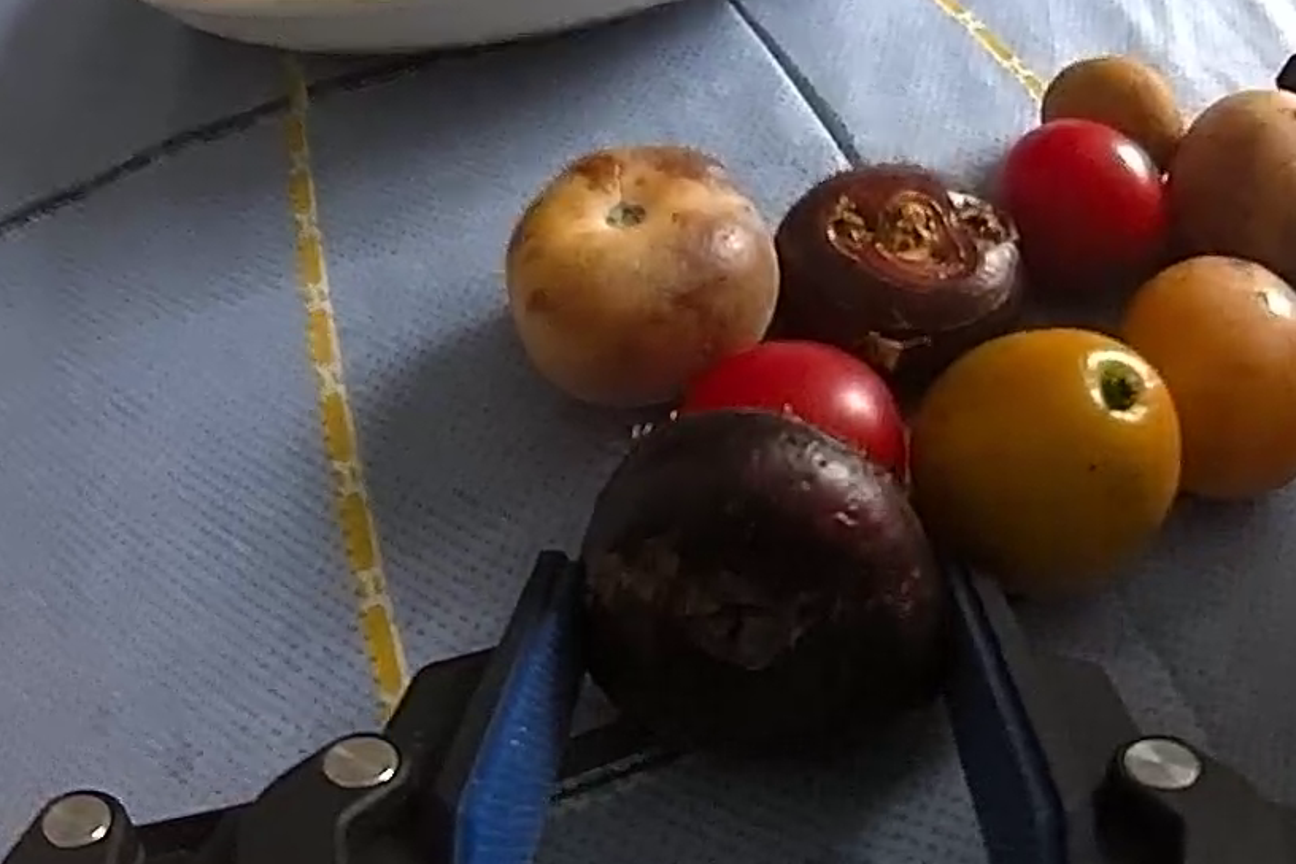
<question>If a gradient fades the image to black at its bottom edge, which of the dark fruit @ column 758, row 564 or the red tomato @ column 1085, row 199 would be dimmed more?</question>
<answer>the dark fruit</answer>
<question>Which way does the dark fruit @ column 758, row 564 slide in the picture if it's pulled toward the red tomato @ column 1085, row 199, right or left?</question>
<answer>right</answer>
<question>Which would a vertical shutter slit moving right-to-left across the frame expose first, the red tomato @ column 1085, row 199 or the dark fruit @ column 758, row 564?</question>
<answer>the red tomato</answer>
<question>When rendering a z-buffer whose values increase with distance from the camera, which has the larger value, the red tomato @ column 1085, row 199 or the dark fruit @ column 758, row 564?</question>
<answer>the red tomato</answer>
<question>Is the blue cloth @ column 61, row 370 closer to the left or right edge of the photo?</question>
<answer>left</answer>
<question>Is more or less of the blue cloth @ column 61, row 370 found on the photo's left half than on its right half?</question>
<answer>more</answer>
